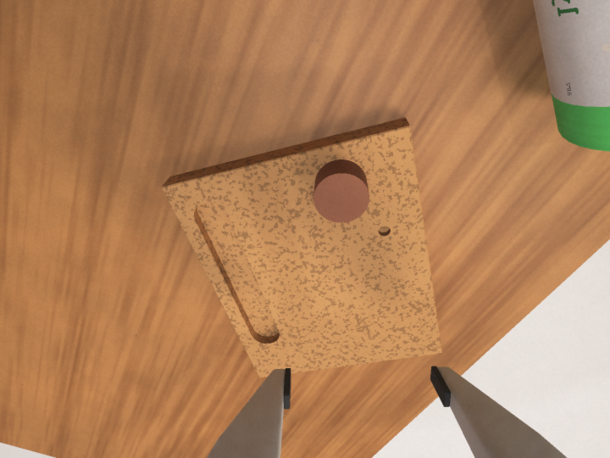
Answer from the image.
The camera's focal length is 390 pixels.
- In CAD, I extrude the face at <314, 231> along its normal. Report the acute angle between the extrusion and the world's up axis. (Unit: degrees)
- 0 degrees
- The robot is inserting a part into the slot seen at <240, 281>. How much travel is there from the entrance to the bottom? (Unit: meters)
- 0.005 meters
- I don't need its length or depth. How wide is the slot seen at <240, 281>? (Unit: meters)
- 0.016 meters
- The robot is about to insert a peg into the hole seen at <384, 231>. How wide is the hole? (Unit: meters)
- 0.005 meters
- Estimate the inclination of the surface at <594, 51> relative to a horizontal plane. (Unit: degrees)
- 61 degrees
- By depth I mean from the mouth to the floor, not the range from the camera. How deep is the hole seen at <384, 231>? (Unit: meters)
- 0.003 meters
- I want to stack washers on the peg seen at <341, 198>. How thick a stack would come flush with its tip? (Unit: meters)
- 0.014 meters
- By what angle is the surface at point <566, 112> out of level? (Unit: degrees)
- 85 degrees
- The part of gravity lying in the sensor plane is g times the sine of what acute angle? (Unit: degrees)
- 32 degrees
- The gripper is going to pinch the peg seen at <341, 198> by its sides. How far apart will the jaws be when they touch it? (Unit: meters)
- 0.022 meters
